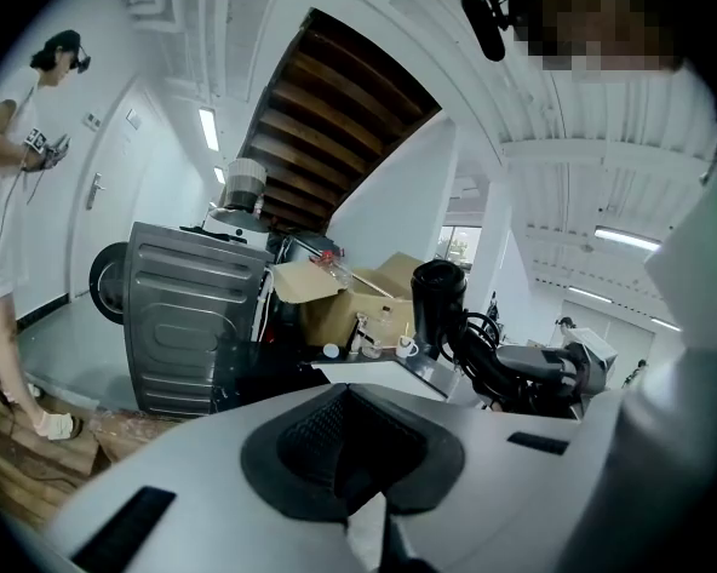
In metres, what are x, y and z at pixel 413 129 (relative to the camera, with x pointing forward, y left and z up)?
(1.394, -0.529, 1.488)

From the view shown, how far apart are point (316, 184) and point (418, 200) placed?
1.296m

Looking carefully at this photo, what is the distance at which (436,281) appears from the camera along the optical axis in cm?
22.5

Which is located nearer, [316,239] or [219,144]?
[316,239]

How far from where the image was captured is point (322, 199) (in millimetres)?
2164

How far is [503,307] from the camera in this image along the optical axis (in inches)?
146.14

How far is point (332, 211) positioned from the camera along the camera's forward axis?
7.838ft

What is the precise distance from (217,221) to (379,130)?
1.661m

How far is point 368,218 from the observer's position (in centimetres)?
192.7

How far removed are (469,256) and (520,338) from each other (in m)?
2.390

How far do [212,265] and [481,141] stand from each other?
2187 mm

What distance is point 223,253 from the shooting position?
1.772 feet

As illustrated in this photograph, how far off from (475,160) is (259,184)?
7.124ft

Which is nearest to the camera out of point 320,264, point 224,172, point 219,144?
point 320,264

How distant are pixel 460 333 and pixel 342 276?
0.823 meters

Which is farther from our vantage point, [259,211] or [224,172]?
[224,172]

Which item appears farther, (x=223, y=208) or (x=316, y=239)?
(x=316, y=239)

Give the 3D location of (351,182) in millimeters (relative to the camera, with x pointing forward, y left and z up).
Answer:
(2052, 74, 1265)

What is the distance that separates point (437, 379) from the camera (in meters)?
0.704

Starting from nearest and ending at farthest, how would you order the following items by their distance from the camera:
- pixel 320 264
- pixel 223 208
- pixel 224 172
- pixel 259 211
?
pixel 320 264
pixel 223 208
pixel 259 211
pixel 224 172

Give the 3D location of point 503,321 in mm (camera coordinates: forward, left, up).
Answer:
(3737, -3496, -823)

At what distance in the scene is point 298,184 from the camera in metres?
1.940

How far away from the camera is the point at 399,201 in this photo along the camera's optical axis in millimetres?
1610
